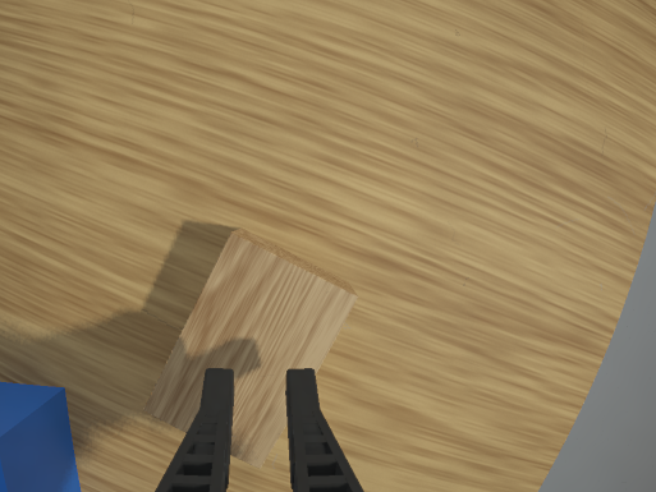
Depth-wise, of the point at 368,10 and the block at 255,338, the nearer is the block at 255,338.
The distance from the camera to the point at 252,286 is 178 mm.
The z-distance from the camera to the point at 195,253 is 213 mm.
